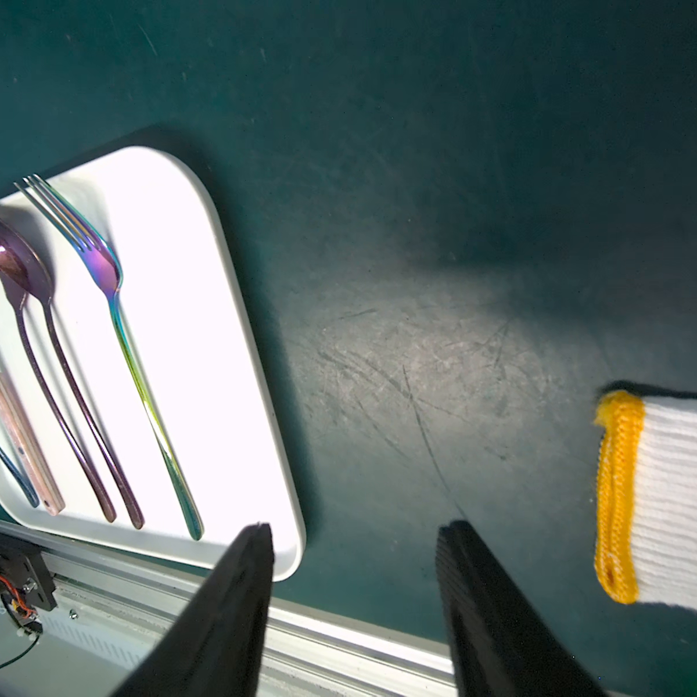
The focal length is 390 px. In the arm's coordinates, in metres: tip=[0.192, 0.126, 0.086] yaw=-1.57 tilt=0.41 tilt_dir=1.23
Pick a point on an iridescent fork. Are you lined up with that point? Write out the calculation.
Iridescent fork: at (126, 337)
Where the gripper would land: (430, 407)
Error right in the picture ≈ -0.172 m
Error up in the picture ≈ 0.007 m
Picture right, in the arm's axes = (cos(yaw), sin(yaw)) = (cos(-1.57), sin(-1.57)) = (0.001, -1.000)
Picture up, in the arm's axes = (-sin(yaw), cos(yaw)) = (1.000, 0.001)
Move = error right × picture right + error up × picture up = -0.172 × (0.001, -1.000) + 0.007 × (1.000, 0.001) = (0.007, 0.172) m
Goal = tip + move = (0.192, 0.126) + (0.007, 0.172) = (0.199, 0.298) m
Distance to move = √(0.007² + 0.172²) = 0.172 m
Lined up (within 0.02 m)? 0.172 ≥ 0.02, so no
